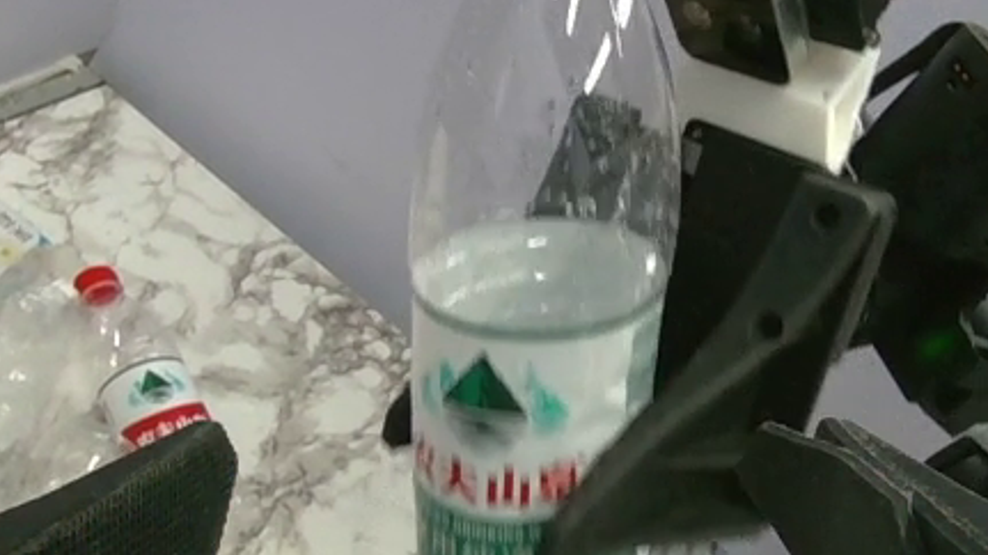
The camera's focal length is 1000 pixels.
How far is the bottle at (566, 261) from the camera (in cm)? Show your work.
True size: about 5.8 cm
Edge pixels: (411, 243), (668, 274)
Size in pixels = sqrt((668 - 411)^2 + (274 - 243)^2) = 259 px
Distance from the camera = focal length * true size / size in pixels = 1000 * 5.8 / 259 = 22.4 cm
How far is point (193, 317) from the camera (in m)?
0.828
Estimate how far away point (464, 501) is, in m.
0.238
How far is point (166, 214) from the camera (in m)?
0.887
